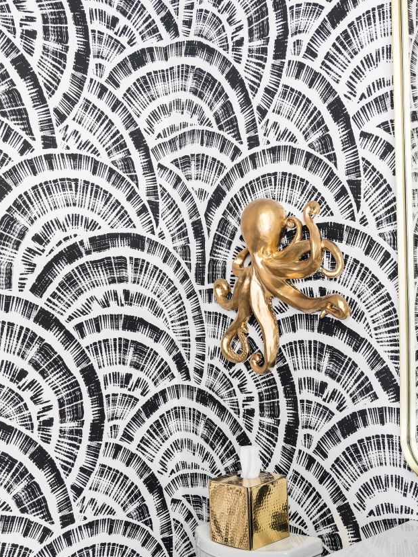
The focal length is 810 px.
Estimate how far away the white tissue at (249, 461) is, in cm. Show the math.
Opposite edges: (249, 445), (252, 479)
Real size ≈ 7.4 cm
Size in pixels = √((252 − 249)² + (479 − 445)²) = 34 px
Depth = focal length × real size / size in pixels = 810 × 7.4 / 34 = 176.3 cm
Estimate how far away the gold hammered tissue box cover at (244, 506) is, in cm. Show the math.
Opposite edges: (209, 509), (288, 509)
Real size ≈ 17.0 cm
Size in pixels = 288 − 209 = 79 px
Depth = focal length × real size / size in pixels = 810 × 17.0 / 79 = 174.3 cm
